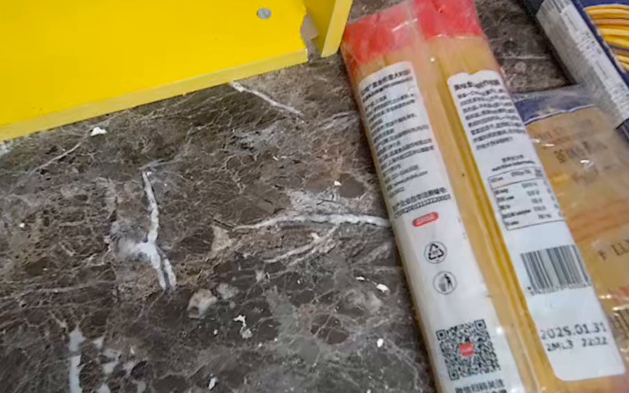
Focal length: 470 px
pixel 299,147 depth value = 30.3 centimeters
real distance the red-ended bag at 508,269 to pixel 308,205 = 10.9 centimeters
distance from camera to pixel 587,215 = 28.2 centimeters
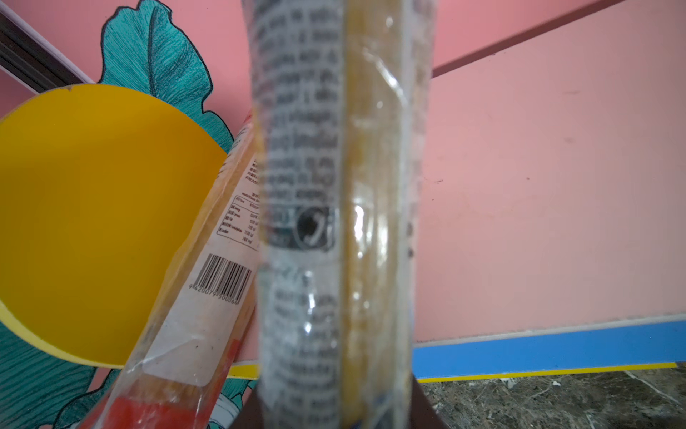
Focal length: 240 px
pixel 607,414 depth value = 34.0 centimeters
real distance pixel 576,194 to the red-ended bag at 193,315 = 21.4 centimeters
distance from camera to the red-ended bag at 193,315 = 12.9 centimeters
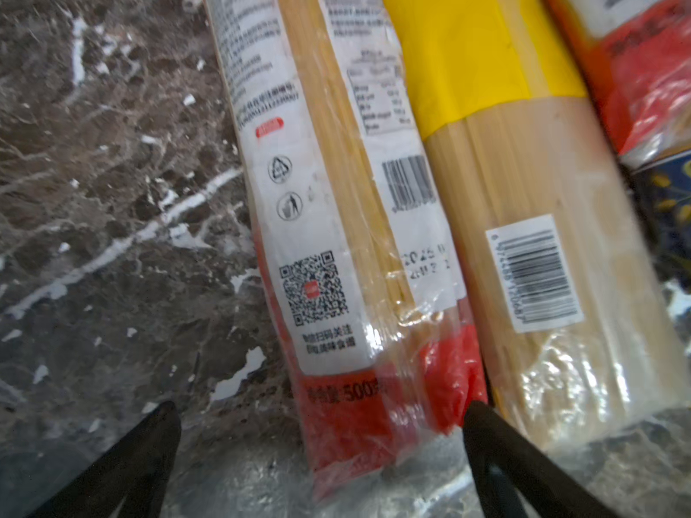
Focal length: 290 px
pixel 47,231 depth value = 13.3 centimeters
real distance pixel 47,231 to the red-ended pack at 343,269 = 15.2 centimeters
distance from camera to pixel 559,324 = 11.7 centimeters
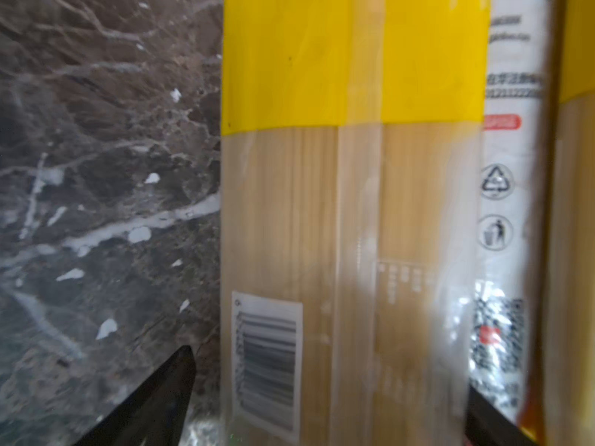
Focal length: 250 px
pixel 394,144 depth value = 6.5 centimeters
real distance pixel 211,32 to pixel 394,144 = 8.3 centimeters
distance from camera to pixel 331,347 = 7.1 centimeters
